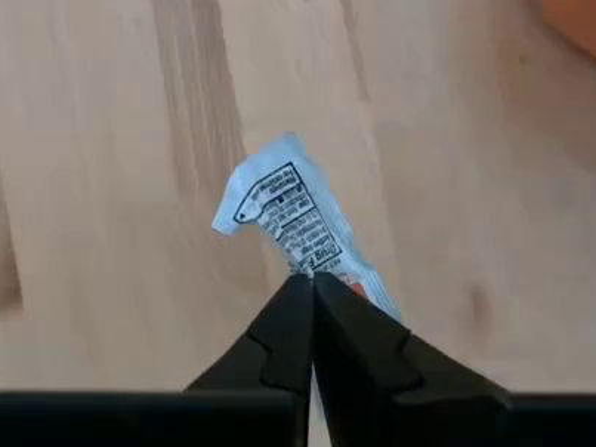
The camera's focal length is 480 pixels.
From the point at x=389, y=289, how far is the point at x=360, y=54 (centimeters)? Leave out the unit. 8.5
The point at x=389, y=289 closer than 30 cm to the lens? Yes.
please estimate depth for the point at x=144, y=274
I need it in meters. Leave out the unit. 0.176
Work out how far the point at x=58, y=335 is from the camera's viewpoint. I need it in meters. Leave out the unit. 0.177
